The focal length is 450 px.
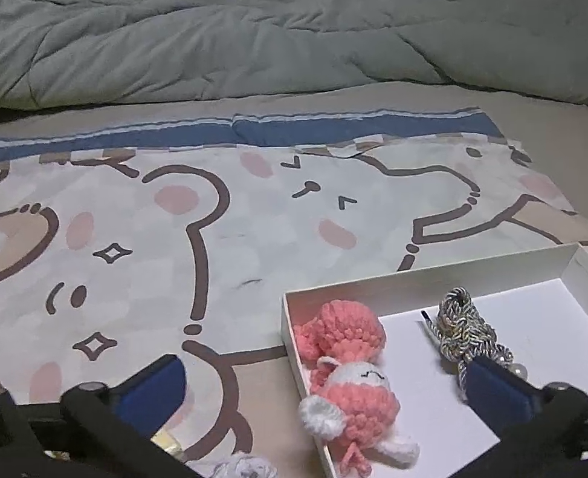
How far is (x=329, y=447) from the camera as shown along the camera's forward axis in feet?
0.846

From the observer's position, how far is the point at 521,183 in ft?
1.771

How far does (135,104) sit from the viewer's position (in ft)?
2.114

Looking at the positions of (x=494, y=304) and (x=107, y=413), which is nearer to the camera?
(x=107, y=413)

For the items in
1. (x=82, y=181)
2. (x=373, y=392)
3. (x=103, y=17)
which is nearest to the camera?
(x=373, y=392)

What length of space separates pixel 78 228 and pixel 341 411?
0.313m

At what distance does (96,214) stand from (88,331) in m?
0.143

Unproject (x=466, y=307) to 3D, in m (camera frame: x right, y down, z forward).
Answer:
(0.140, 0.055, 0.346)

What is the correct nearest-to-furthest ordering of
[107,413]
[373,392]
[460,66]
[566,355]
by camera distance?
[107,413]
[373,392]
[566,355]
[460,66]

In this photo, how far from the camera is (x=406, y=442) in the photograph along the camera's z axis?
10.89 inches

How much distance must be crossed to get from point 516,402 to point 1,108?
0.808 m

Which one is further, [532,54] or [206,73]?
[532,54]

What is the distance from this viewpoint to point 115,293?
1.198ft

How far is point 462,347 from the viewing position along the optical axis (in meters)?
0.319

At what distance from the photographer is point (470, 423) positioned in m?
0.302

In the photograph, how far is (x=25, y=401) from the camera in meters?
0.281

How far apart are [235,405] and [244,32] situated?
57.5cm

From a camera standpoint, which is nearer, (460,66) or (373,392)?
(373,392)

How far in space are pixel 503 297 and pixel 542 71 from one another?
657mm

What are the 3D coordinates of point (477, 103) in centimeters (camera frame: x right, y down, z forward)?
(33.2, -25.1, 75.1)

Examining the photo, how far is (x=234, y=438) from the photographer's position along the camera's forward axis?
0.288m

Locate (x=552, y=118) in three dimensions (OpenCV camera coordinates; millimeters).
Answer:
(505, -243, 760)

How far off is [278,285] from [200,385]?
11.8cm
